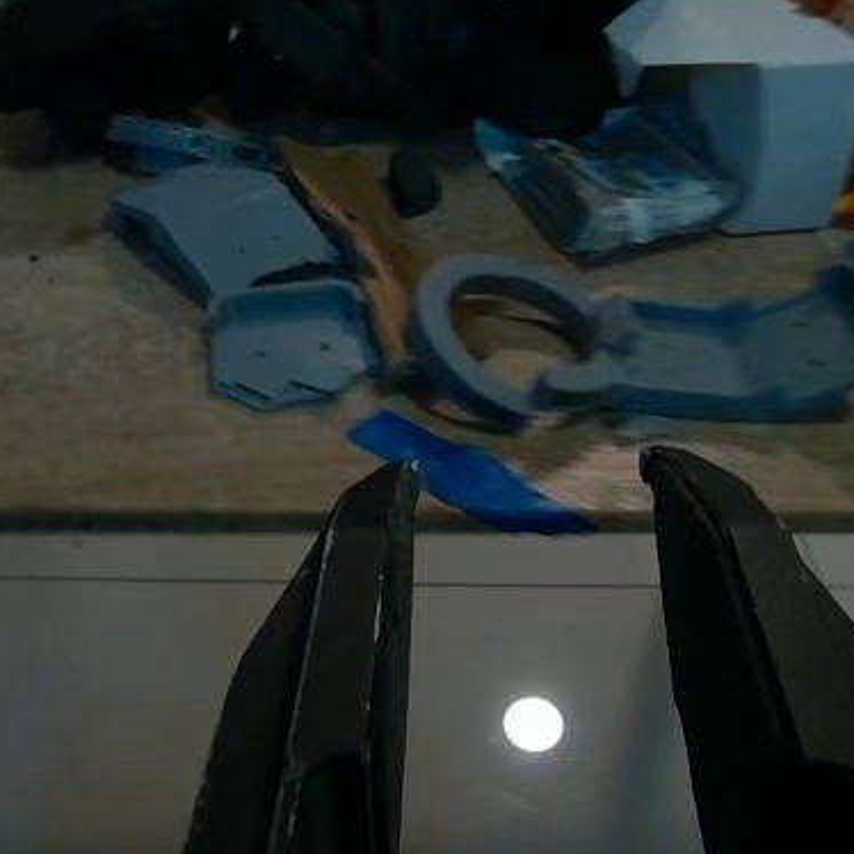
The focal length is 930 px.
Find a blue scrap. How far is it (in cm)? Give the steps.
Position in the image: (453, 469)
Endpoints: (355, 423), (576, 533)
Size in pixels = sqrt((576 - 355)^2 + (533 - 423)^2) = 247 px
Actual size ≈ 6.4 cm
Depth = focal length * actual size / size in pixels = 930 * 6.4 / 247 = 24.1 cm
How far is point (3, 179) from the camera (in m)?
0.36
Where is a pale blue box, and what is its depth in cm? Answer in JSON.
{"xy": [740, 99], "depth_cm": 31.5}
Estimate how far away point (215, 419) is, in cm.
24.9
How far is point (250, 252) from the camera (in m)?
0.29
